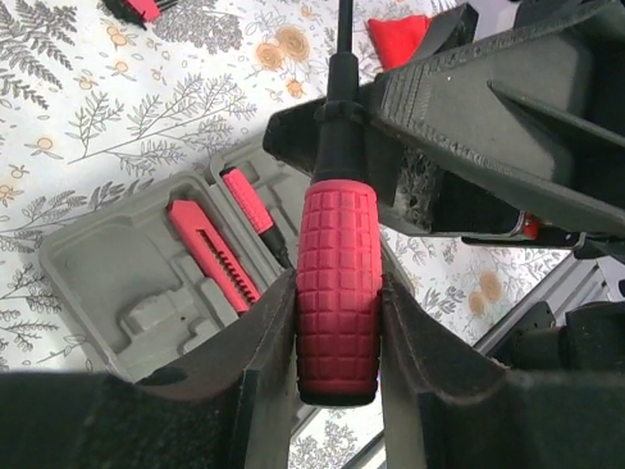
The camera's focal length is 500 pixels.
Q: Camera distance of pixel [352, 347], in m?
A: 0.115 m
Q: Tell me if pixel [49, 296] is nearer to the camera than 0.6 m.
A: Yes
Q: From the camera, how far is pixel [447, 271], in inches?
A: 21.5 in
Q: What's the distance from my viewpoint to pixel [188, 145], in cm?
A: 40.0 cm
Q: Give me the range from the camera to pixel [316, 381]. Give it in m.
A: 0.114 m
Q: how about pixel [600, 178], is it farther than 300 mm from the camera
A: No
